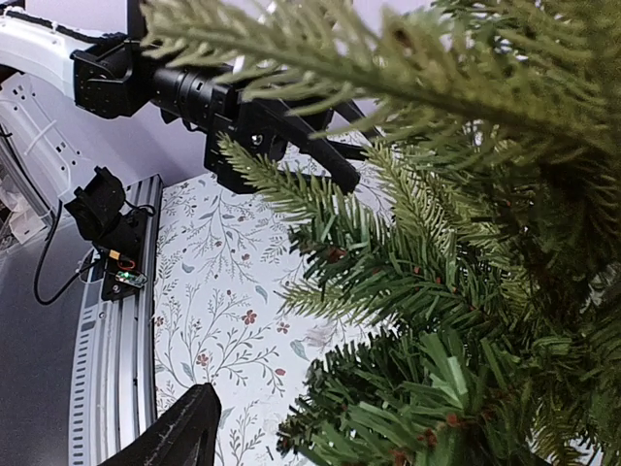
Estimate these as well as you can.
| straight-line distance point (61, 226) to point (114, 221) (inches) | 12.1 |
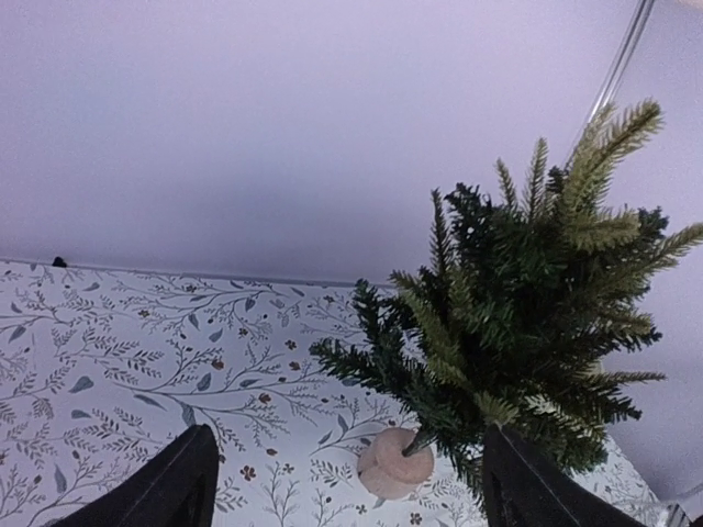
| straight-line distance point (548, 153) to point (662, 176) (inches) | 11.0 |
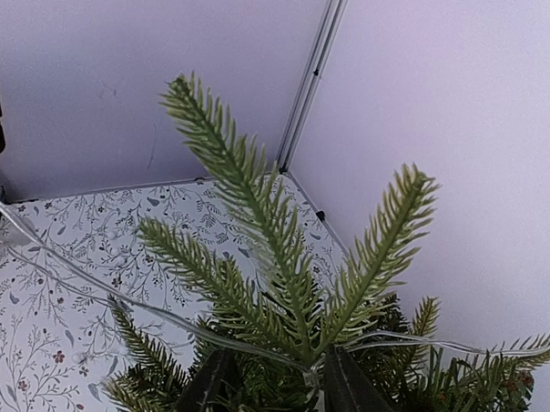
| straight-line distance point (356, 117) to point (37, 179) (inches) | 28.4 |
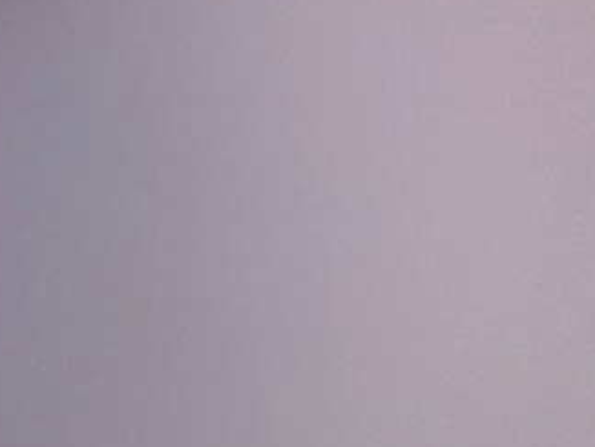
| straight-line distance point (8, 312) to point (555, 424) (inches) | 24.6 |
